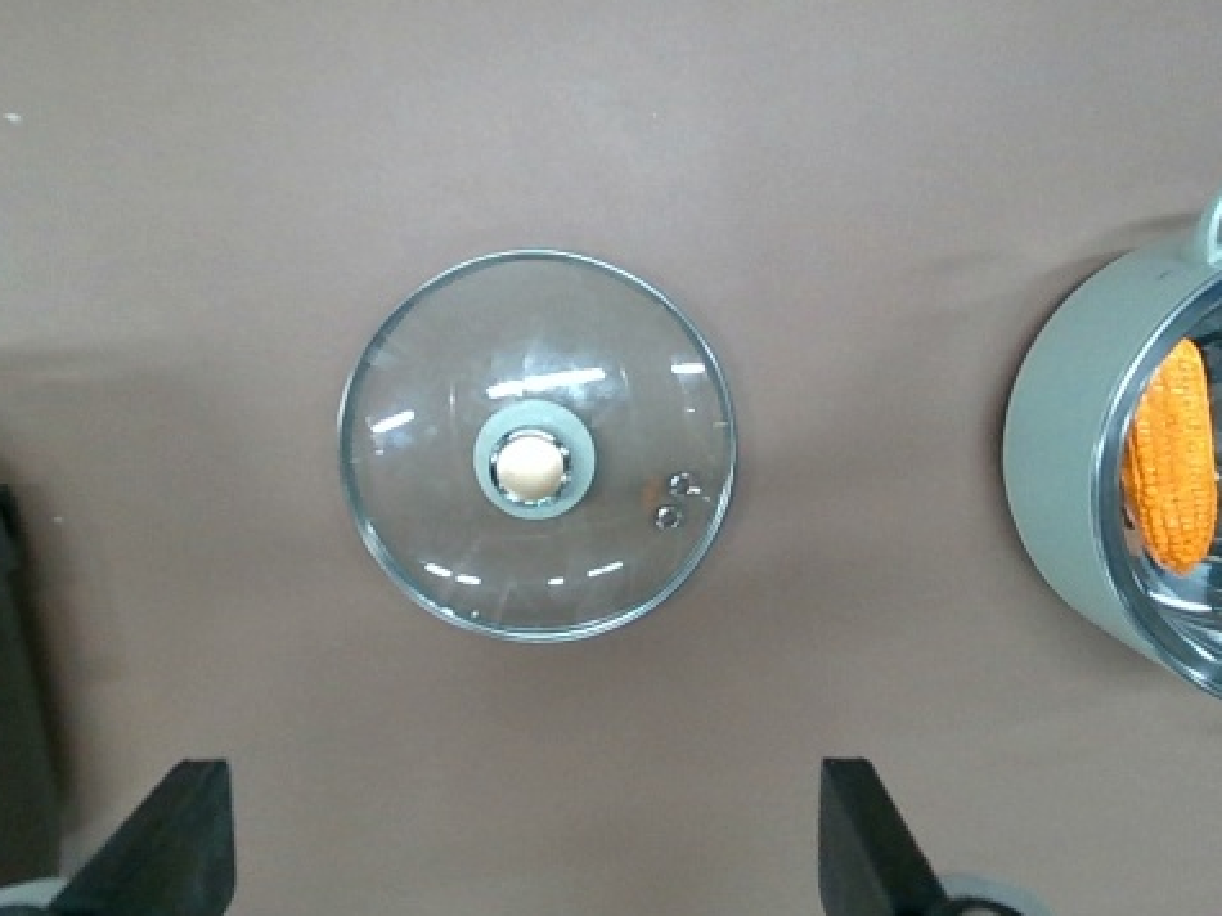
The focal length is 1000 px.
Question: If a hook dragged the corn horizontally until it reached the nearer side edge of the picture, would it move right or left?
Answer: right

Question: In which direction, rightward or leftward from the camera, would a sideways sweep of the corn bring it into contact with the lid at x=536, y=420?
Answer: leftward

